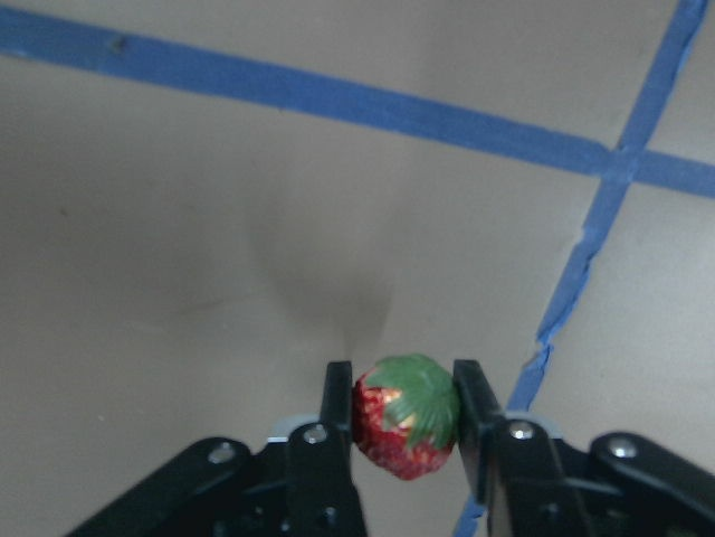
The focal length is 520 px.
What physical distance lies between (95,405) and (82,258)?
0.159ft

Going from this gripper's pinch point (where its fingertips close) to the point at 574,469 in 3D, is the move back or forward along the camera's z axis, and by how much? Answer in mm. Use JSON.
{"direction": "back", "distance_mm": 53}

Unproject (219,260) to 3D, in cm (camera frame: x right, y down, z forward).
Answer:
(-4.0, -0.2, 14.3)

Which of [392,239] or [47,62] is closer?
[47,62]

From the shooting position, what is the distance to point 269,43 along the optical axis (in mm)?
121

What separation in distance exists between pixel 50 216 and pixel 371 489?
13.9 centimetres

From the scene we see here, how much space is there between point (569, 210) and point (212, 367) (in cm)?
11.6

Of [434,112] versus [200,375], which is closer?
[434,112]

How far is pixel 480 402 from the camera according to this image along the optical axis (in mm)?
130

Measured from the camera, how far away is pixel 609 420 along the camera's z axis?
0.20 meters

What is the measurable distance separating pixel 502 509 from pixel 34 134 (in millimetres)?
128

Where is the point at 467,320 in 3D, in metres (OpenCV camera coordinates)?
(0.032, 0.017, 0.167)

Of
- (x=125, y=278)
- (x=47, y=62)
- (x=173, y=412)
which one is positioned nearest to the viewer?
(x=47, y=62)

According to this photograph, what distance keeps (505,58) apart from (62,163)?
11.2 centimetres

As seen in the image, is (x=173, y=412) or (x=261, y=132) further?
(x=173, y=412)

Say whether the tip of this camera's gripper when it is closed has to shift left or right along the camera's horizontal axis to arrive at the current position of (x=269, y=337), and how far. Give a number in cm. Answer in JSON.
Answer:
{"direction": "left", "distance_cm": 4.0}

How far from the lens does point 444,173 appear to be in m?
0.14

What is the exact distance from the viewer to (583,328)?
0.18m

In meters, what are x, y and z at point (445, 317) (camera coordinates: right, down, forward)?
(0.025, 0.016, 0.165)

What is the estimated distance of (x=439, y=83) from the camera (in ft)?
0.43

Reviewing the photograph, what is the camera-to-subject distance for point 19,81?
0.12m

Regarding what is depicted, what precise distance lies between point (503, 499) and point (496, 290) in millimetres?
82

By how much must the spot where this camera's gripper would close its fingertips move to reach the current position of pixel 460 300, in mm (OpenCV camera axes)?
(18, -28, 4)

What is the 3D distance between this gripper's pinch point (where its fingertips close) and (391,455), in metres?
0.03

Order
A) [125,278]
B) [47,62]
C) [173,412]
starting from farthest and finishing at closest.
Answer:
1. [173,412]
2. [125,278]
3. [47,62]

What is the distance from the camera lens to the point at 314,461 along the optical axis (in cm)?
10.2

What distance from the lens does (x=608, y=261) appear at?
166mm
